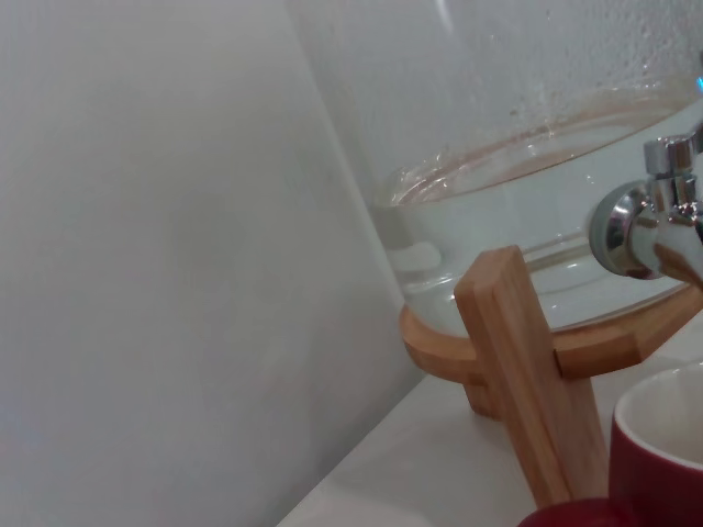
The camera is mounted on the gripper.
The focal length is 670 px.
### what's the real distance point (133,407) to the faucet near (647,220)
I need it in cm. Answer in JSON.
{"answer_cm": 25.6}

### Estimate the depth separation of point (34,480) relative to the faucet near (647,220). I need it in cm. Answer in JSON.
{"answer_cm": 9.2}

### How far off is point (479,296) from whoever took this picture in cm? Answer in JSON.
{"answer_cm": 21.0}

### Tell me the distance from the camera to point (696,230). I need it in cm. Answer in JSON.
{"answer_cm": 19.9}

### For this image, determine the depth of point (133,407). I need it in cm. Answer in JSON.
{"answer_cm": 34.3}

### In terms of depth, which comes first from the camera: point (143,149) or point (558,159)? Answer in JSON.
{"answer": "point (558,159)"}

### Taking depth into account, what's the distance between point (34,480) and point (143,149) in cm? Answer in JSON.
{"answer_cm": 17.0}

### Find the depth of point (163,459). I need it in cm. Answer in JSON.
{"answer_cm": 35.3}

